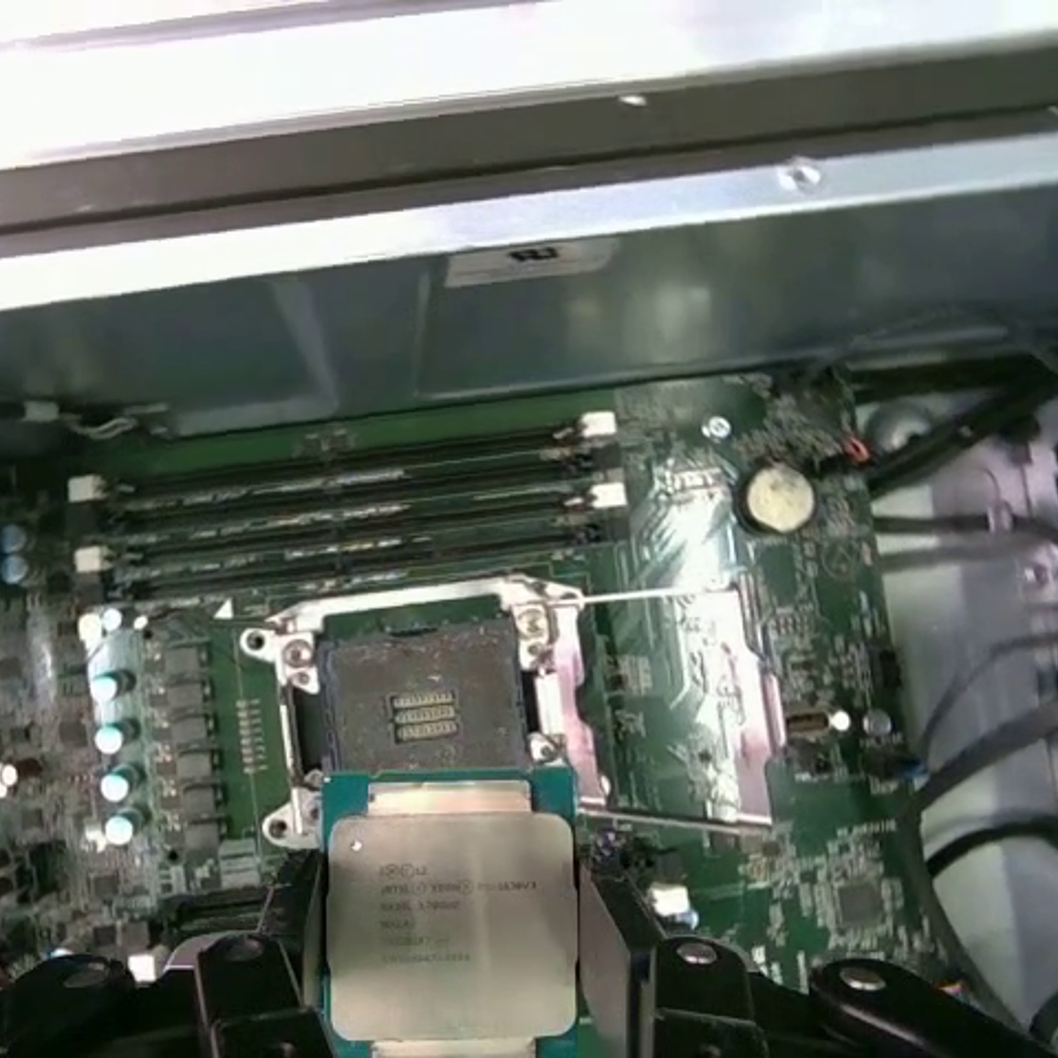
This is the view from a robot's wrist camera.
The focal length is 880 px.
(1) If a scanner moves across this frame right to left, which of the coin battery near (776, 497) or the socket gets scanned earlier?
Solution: the coin battery
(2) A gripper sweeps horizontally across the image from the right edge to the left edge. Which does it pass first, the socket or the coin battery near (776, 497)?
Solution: the coin battery
